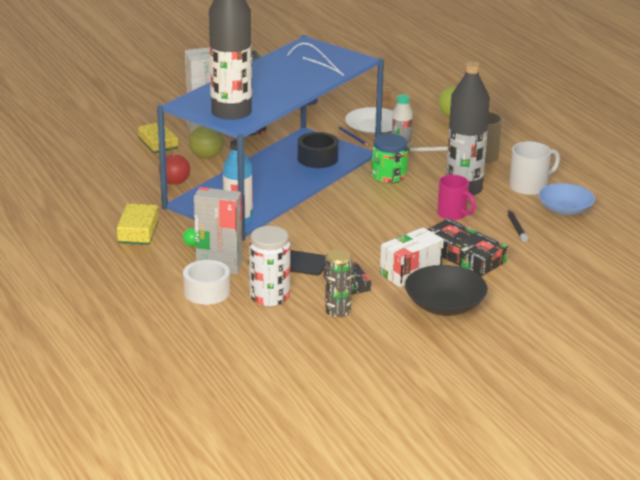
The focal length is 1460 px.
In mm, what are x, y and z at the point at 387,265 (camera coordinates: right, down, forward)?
(140, 53, 3049)

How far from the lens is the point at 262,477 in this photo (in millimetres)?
2504

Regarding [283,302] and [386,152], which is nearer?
[283,302]

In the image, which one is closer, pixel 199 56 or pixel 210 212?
pixel 210 212

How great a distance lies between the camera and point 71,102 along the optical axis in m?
3.79

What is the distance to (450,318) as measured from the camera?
2939mm

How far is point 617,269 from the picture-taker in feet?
10.21

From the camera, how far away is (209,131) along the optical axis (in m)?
3.49

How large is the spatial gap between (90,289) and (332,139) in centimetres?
78.2

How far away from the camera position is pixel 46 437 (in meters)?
2.59

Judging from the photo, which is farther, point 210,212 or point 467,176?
point 467,176

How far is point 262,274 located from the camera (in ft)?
9.60

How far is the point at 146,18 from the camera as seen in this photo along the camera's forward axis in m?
4.30

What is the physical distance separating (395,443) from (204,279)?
648 mm

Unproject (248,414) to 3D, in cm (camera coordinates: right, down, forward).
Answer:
(-13.0, 31.6, 265.6)

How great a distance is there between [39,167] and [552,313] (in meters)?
1.29

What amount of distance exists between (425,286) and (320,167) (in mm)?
571
